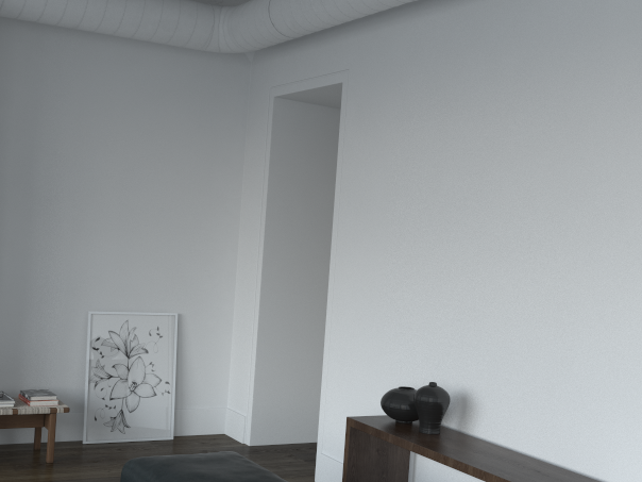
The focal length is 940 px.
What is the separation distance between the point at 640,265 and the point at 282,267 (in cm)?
337

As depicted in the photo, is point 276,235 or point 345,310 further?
point 276,235

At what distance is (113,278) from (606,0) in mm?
3873

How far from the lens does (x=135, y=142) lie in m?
6.51

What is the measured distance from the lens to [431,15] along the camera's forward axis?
16.3 ft

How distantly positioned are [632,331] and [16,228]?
4.07 m

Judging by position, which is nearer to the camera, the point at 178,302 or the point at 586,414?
the point at 586,414

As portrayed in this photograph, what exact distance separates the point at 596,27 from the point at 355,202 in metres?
1.97

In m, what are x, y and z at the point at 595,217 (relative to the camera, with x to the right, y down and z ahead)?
(1.13, -0.10, 3.86)

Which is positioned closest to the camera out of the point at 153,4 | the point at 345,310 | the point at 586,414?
the point at 586,414

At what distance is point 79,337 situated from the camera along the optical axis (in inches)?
251

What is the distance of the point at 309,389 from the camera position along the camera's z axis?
6806mm

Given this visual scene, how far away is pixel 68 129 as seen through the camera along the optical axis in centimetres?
628

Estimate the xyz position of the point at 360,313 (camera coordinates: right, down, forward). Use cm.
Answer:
(23, 41, 540)

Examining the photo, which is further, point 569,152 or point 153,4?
point 153,4

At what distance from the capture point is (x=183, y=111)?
6673mm

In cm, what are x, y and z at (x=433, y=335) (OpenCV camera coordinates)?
(57, 48, 479)

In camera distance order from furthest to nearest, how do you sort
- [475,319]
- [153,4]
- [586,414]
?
[153,4] → [475,319] → [586,414]

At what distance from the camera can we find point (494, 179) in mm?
4439

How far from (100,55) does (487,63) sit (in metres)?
2.95

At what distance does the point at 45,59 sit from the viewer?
619cm

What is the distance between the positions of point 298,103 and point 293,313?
148 cm

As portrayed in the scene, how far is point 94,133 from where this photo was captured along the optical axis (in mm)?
6369
